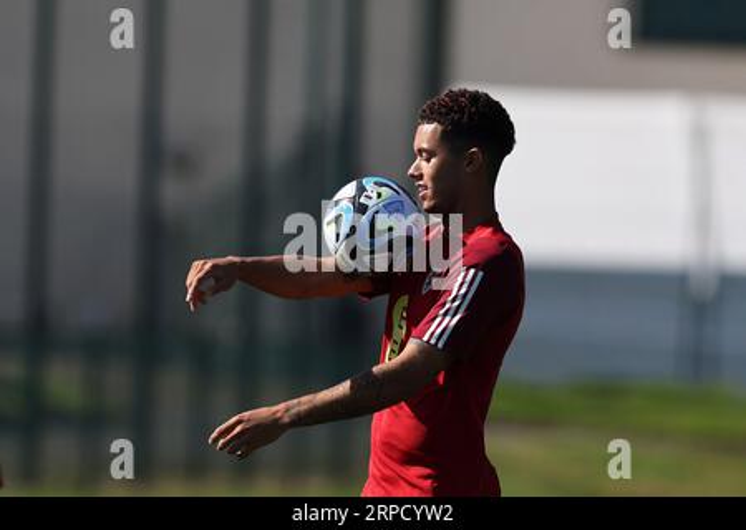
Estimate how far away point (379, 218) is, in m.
10.875
